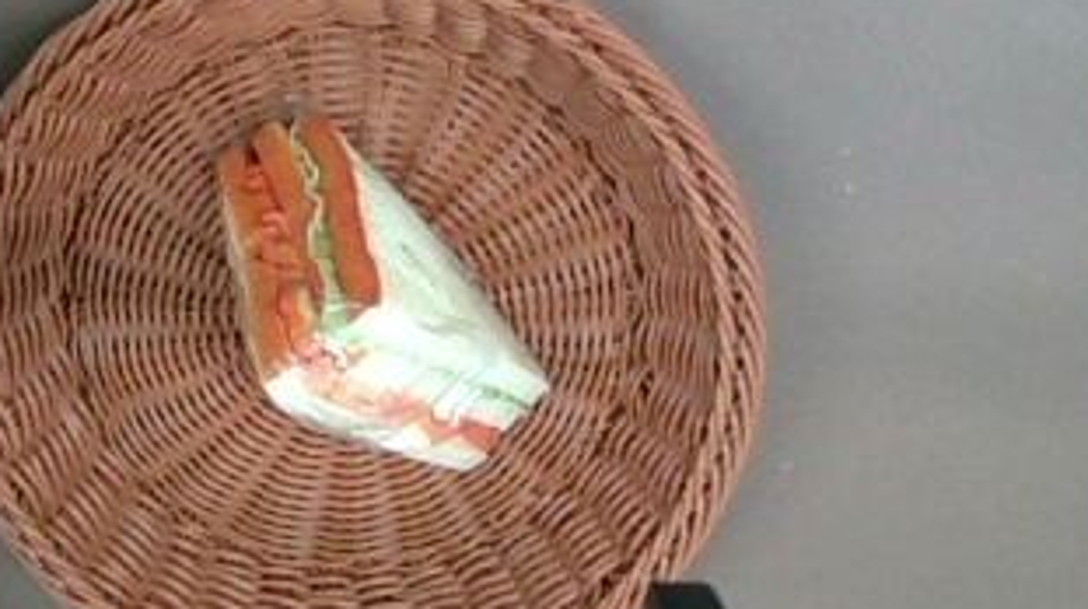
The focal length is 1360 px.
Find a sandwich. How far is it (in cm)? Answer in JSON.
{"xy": [383, 348], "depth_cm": 39.7}
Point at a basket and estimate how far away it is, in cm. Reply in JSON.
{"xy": [313, 575], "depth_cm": 53.9}
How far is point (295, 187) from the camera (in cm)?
45.2
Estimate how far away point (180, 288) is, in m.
0.515
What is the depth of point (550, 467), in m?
0.525
